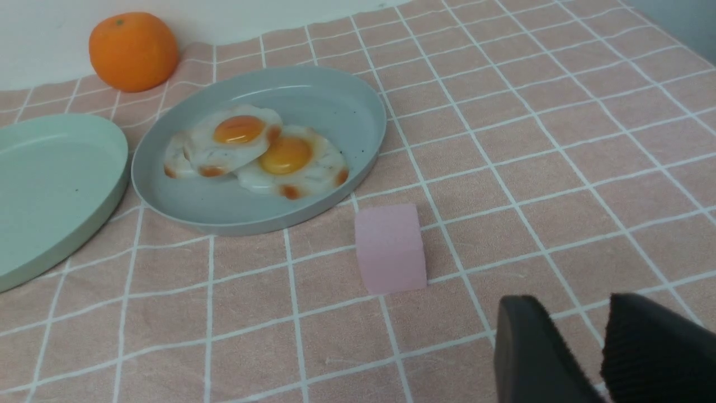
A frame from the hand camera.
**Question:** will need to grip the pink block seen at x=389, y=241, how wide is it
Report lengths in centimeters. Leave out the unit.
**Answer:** 3.4

